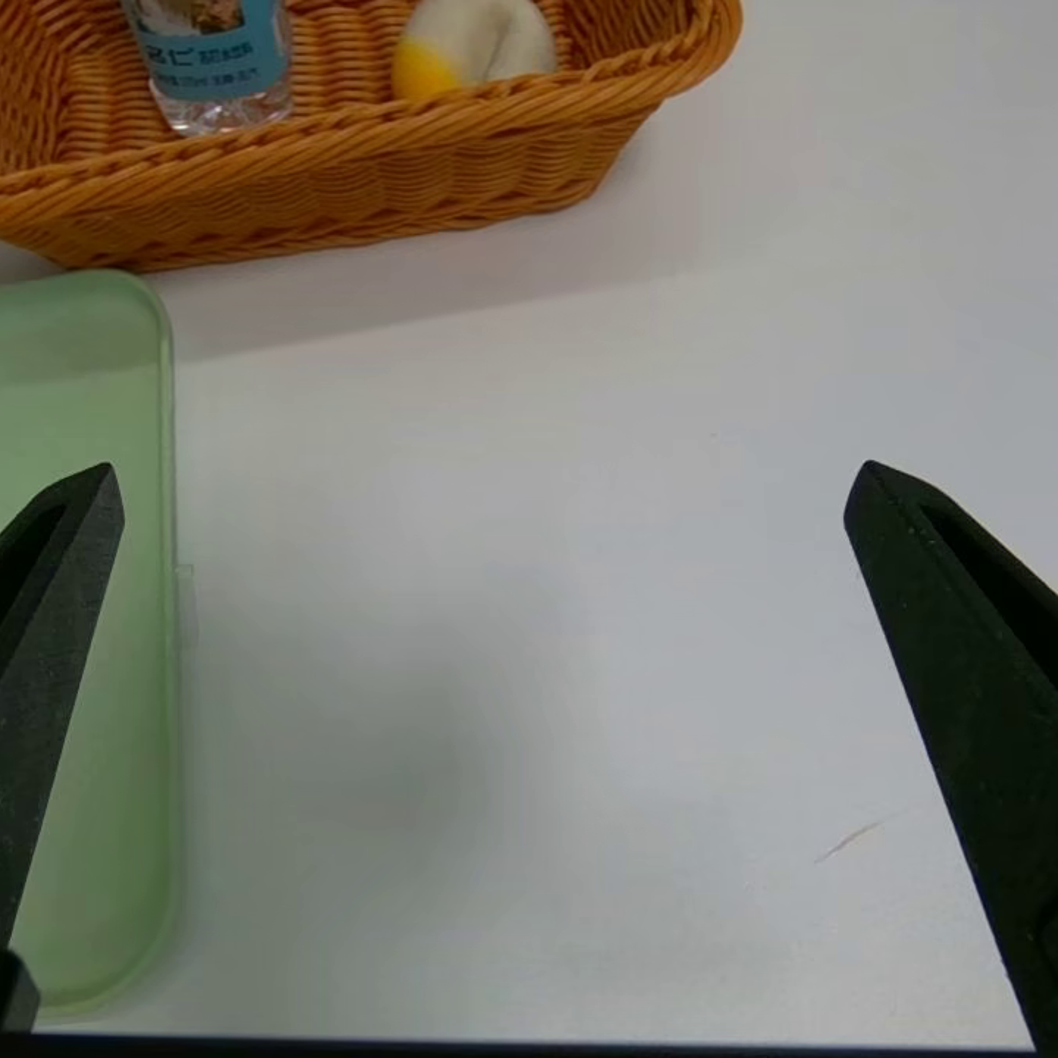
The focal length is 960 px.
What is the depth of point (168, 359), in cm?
36.9
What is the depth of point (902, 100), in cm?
38.5
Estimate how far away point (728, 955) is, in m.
0.270
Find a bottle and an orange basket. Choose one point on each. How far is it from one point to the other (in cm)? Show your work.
Bottle: at (197, 68), depth ≈ 36.7 cm
Orange basket: at (15, 144), depth ≈ 39.3 cm
Difference in the image plane ≈ 8.3 cm
Depth difference = 39.3 − 36.7 = 2.6 cm
Total distance = √(difference in the image plane² + depth difference²) = √(8.3² + 2.6²) = 8.7 cm
